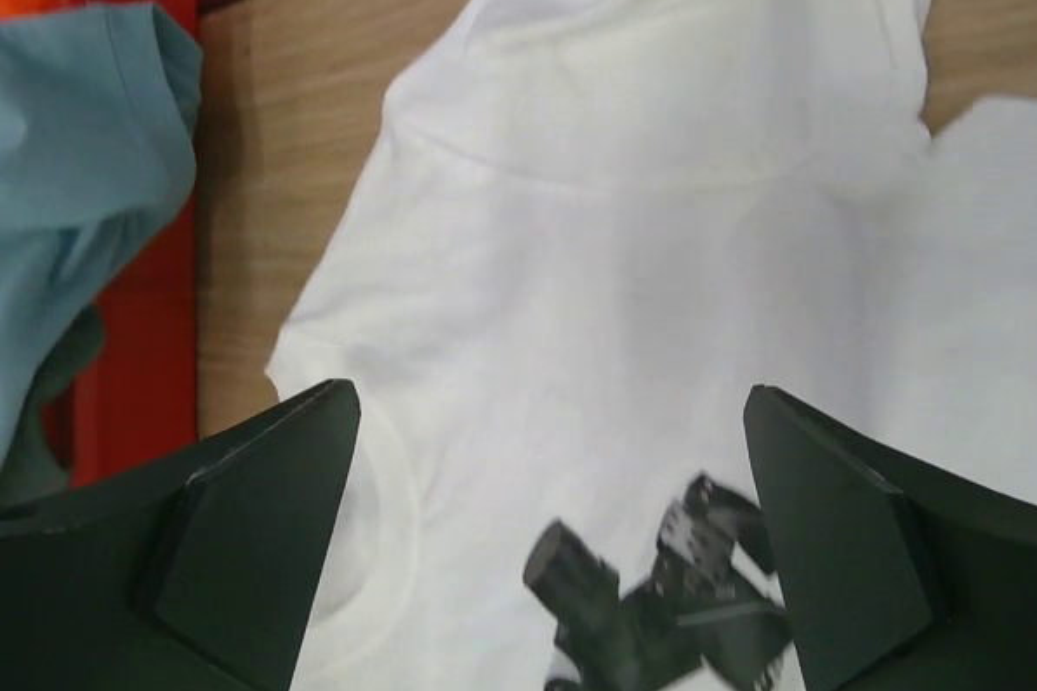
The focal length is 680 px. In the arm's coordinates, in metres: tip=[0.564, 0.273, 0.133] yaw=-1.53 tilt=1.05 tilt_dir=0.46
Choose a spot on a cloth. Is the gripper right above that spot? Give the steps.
Cloth: at (98, 80)
Going straight down, the gripper lands at: (727, 381)
Error right in the picture ≈ -0.278 m
Error up in the picture ≈ 0.137 m
Picture right, in the arm's axes = (cos(yaw), sin(yaw)) = (cos(-1.53), sin(-1.53)) = (0.041, -0.999)
Picture up, in the arm's axes = (-sin(yaw), cos(yaw)) = (0.999, 0.041)
Move = error right × picture right + error up × picture up = -0.278 × (0.041, -0.999) + 0.137 × (0.999, 0.041) = (0.125, 0.283) m
Target = tip + move = (0.564, 0.273) + (0.125, 0.283) = (0.689, 0.556) m
Distance to move = √(0.125² + 0.283²) = 0.309 m
Lined up (within 0.02 m)? 0.309 ≥ 0.02, so no
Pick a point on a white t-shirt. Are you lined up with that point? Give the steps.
White t-shirt: at (549, 294)
Going straight down, the gripper lands at: (727, 381)
Error right in the picture ≈ -0.075 m
Error up in the picture ≈ 0.033 m
Picture right, in the arm's axes = (cos(yaw), sin(yaw)) = (cos(-1.53), sin(-1.53)) = (0.041, -0.999)
Picture up, in the arm's axes = (-sin(yaw), cos(yaw)) = (0.999, 0.041)
Move = error right × picture right + error up × picture up = -0.075 × (0.041, -0.999) + 0.033 × (0.999, 0.041) = (0.030, 0.076) m
Target = tip + move = (0.564, 0.273) + (0.030, 0.076) = (0.594, 0.349) m
Distance to move = √(0.030² + 0.076²) = 0.082 m
Lined up (within 0.02 m)? 0.082 ≥ 0.02, so no
